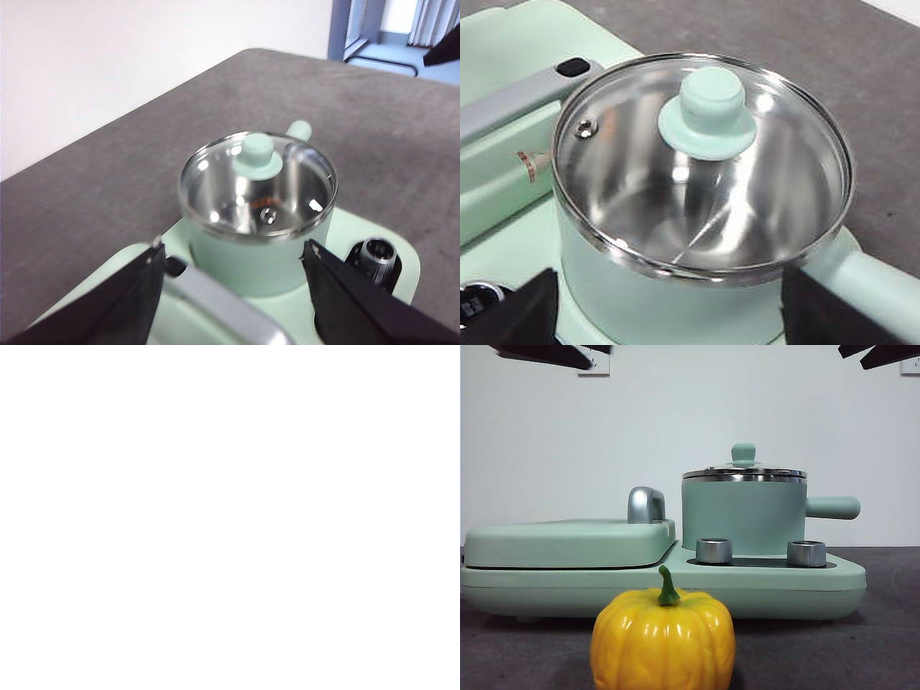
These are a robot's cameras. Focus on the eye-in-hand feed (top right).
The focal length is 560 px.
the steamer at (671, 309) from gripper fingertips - 15.0 centimetres
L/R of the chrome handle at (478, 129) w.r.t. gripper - Left
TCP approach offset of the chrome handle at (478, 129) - 20.1 centimetres
